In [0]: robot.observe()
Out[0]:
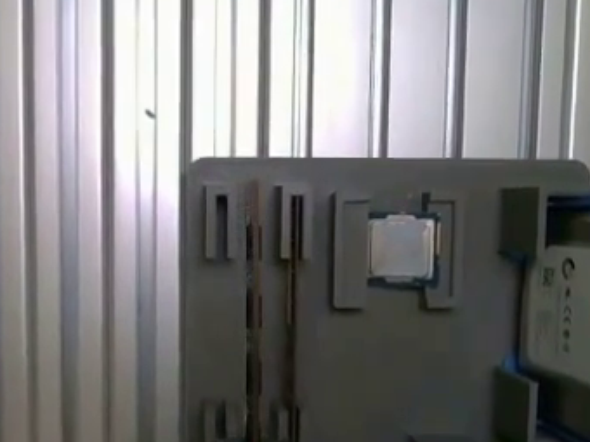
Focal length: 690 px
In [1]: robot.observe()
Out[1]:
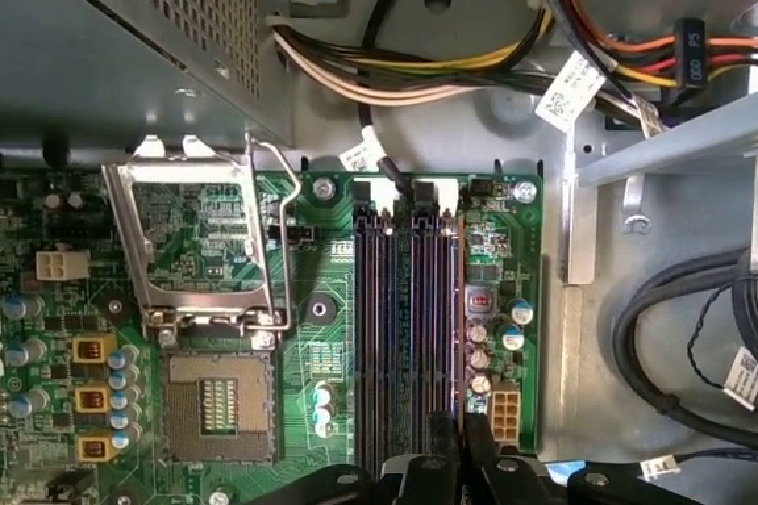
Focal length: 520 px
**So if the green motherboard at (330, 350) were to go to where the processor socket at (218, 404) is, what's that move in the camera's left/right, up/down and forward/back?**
0.04 m to the left, 0.02 m down and 0.00 m forward.

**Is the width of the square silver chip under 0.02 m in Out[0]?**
No.

